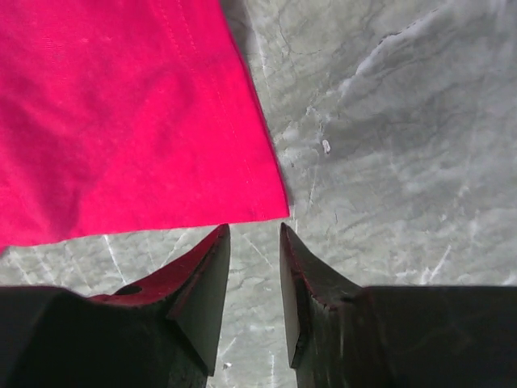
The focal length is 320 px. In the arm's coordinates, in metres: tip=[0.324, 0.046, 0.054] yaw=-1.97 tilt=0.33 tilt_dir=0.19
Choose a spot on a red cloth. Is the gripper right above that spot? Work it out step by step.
Red cloth: at (133, 125)
Where the gripper would land: (269, 183)
Gap right in the picture ~ -0.072 m
Gap up in the picture ~ 0.034 m
Picture right, in the arm's axes = (cos(yaw), sin(yaw)) = (cos(-1.97), sin(-1.97)) = (-0.389, -0.921)
Picture up, in the arm's axes = (-sin(yaw), cos(yaw)) = (0.921, -0.389)
Move = gap right * picture right + gap up * picture up = -0.072 * (-0.389, -0.921) + 0.034 * (0.921, -0.389) = (0.059, 0.053) m
Goal = tip + move = (0.324, 0.046) + (0.059, 0.053) = (0.383, 0.099) m
Length of the move = sqrt(0.059**2 + 0.053**2) = 0.079 m
Lined up (within 0.02 m)? 0.079 >= 0.02, so no
